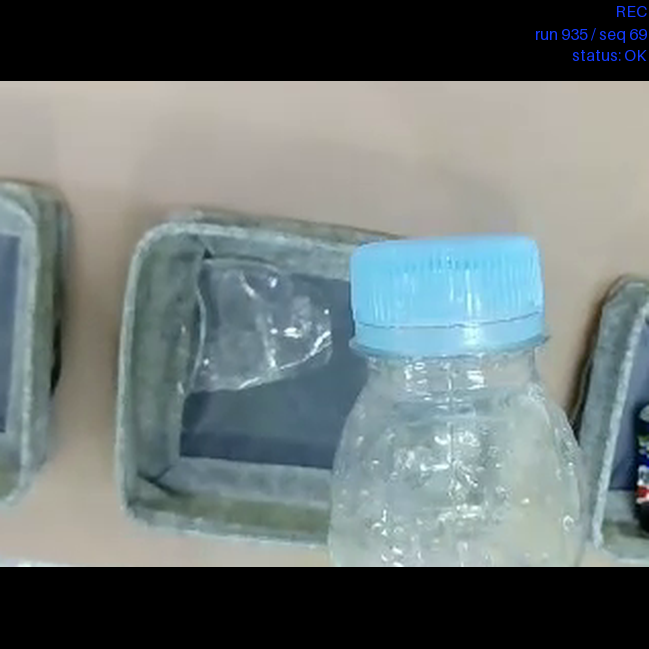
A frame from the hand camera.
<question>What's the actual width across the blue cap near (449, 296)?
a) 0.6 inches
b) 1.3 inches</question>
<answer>a) 0.6 inches</answer>
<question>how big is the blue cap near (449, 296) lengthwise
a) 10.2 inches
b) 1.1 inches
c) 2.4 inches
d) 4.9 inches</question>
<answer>b) 1.1 inches</answer>
